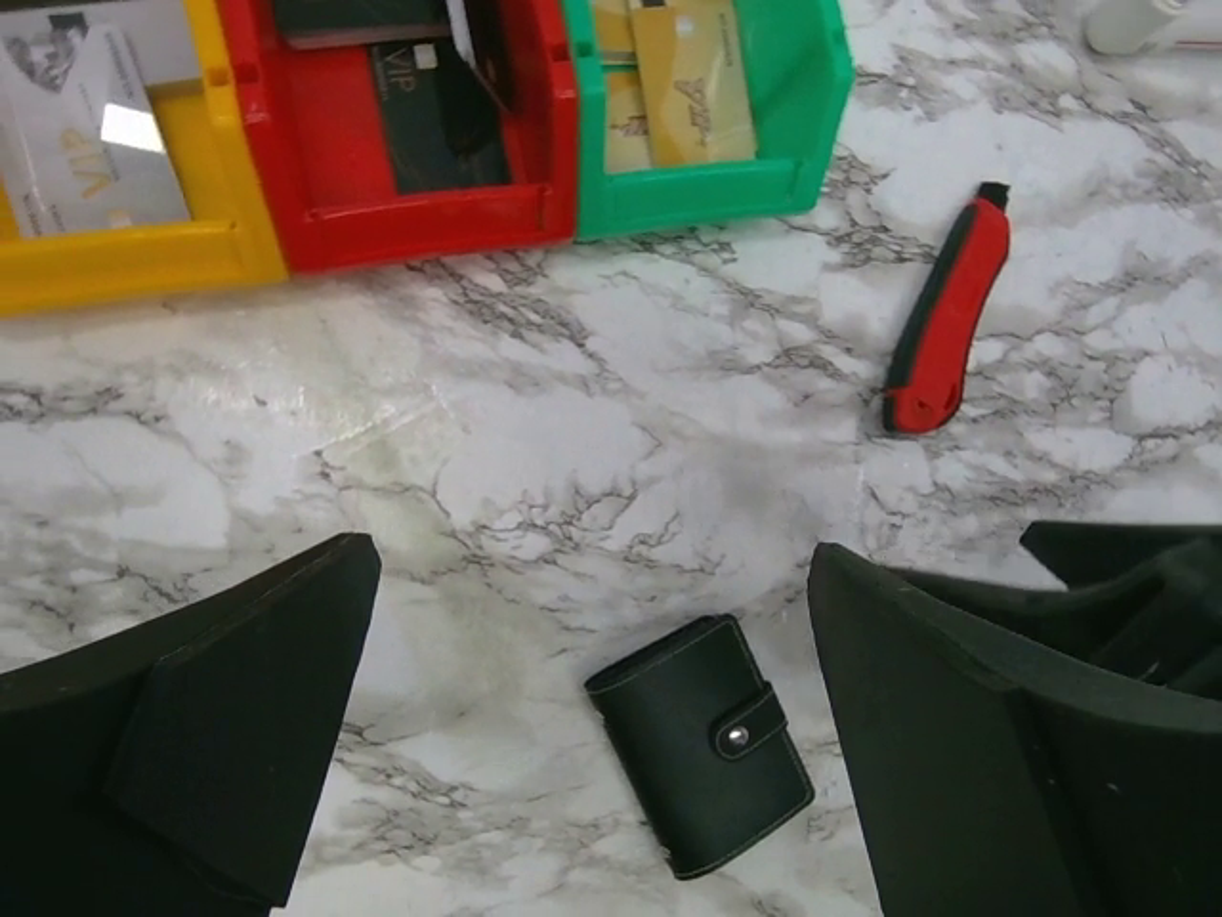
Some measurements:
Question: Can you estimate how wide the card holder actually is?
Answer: 0.078 m.

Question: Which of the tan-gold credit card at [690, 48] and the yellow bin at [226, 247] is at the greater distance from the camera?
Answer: The tan-gold credit card.

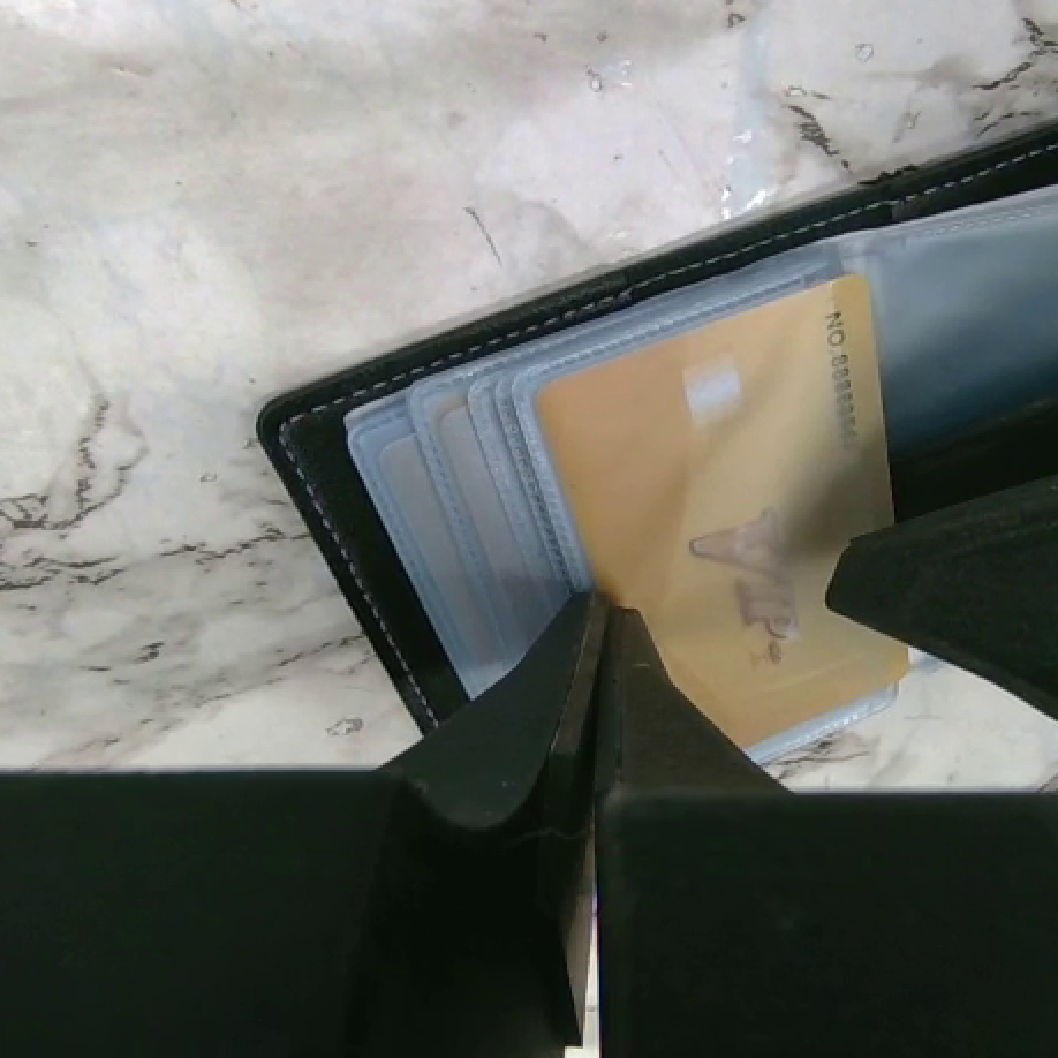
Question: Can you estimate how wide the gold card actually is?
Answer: 0.053 m.

